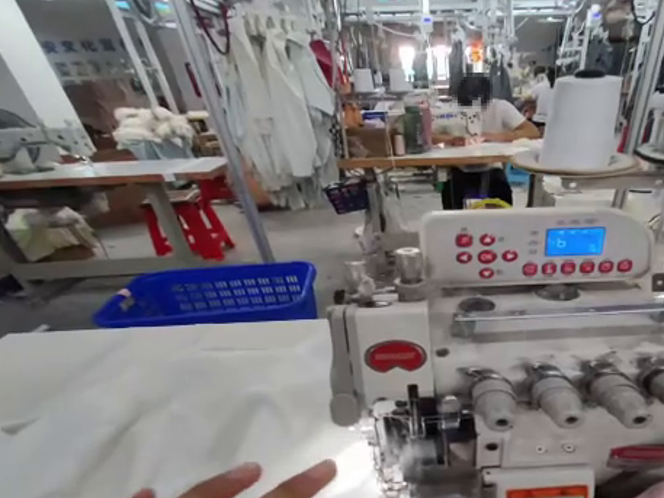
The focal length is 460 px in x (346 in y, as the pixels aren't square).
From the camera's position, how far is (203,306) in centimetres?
234.8

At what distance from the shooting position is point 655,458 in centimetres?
24.5

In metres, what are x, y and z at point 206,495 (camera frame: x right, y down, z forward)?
(-0.052, 0.133, 0.187)

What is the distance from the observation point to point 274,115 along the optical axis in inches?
103.46

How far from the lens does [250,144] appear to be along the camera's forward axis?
9.852 ft

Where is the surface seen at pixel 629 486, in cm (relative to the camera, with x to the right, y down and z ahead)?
(20.6, 21.9, 26.1)

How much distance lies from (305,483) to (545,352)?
0.152 m

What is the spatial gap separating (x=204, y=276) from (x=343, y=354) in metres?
2.040

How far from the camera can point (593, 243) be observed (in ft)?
0.936

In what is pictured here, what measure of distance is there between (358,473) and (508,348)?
5.50 inches

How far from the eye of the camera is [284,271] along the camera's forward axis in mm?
2192

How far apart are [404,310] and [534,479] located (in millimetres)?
163

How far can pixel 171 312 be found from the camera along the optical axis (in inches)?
90.23

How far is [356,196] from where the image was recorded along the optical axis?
232.3 cm

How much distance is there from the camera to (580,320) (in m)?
0.253

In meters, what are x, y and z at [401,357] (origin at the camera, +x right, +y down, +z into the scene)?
(0.037, 0.078, 0.244)

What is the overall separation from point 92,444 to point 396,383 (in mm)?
334
